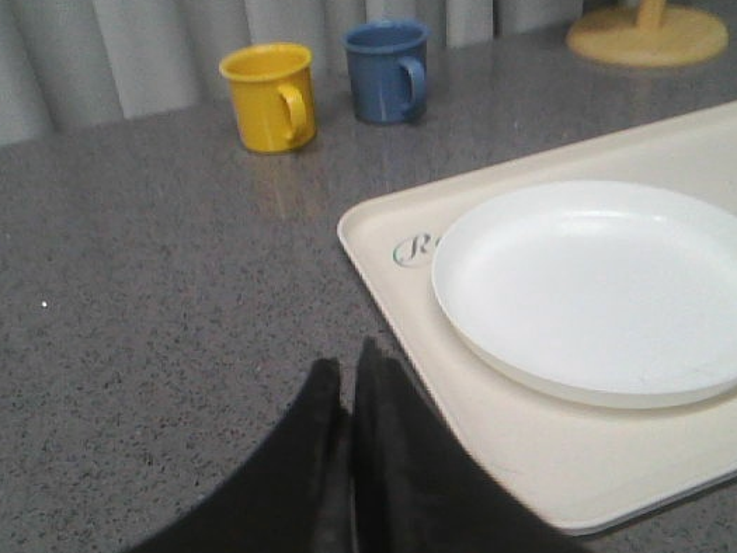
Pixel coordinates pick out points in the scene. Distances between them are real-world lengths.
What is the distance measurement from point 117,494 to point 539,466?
187 millimetres

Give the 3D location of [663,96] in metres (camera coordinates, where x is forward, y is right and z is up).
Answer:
(0.610, 0.261, 0.160)

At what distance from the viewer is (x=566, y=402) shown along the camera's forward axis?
331mm

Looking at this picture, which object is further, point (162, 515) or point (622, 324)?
point (622, 324)

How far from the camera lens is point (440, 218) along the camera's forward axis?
0.474 meters

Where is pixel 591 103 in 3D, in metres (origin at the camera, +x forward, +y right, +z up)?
(0.614, 0.199, 0.155)

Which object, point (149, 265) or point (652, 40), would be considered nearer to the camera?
point (149, 265)

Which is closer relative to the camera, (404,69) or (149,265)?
(149,265)

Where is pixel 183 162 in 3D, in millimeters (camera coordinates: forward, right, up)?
(593, -161, 99)

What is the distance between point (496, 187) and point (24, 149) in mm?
447

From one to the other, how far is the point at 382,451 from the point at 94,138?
64.2cm

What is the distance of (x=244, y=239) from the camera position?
0.480m

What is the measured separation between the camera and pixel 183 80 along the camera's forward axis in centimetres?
67.8

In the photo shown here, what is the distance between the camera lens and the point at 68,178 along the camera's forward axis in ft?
1.920

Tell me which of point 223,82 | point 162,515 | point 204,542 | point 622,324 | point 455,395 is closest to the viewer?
point 204,542

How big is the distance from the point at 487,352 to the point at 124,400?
18.9cm

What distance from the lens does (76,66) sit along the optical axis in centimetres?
65.3

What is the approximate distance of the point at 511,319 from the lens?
1.247ft

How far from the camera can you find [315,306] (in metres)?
0.409

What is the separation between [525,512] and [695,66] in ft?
2.263

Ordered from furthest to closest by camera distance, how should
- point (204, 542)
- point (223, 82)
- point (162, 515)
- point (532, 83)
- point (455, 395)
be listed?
point (223, 82), point (532, 83), point (455, 395), point (162, 515), point (204, 542)

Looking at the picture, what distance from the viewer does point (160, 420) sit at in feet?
1.135

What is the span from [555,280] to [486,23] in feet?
1.494
